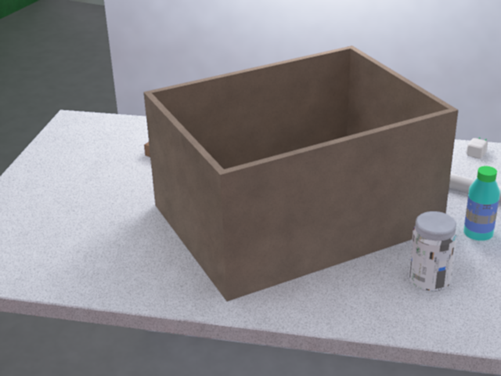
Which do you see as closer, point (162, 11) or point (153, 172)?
point (153, 172)

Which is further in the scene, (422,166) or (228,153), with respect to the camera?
(228,153)

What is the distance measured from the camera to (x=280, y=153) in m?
1.508

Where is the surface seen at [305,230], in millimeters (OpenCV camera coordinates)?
(82, 64, 1223)

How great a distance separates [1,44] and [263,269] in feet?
12.583

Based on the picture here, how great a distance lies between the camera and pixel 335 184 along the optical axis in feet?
3.958

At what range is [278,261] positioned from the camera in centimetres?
122.7

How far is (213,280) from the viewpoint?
4.104ft

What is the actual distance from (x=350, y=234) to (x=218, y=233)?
22.4 cm

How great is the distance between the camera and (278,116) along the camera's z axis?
146.7 centimetres

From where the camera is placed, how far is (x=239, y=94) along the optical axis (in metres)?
1.407

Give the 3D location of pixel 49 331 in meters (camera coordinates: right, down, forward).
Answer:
(-0.629, 0.450, 2.568)

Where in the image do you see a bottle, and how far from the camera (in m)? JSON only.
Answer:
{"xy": [482, 205], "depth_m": 1.298}

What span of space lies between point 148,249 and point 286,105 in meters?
0.361

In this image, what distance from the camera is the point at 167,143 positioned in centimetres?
128.4

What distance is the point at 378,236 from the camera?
4.271 ft

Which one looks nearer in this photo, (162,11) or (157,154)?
(157,154)

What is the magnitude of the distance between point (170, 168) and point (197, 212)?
0.110m

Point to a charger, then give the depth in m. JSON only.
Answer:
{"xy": [477, 148], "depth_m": 1.549}
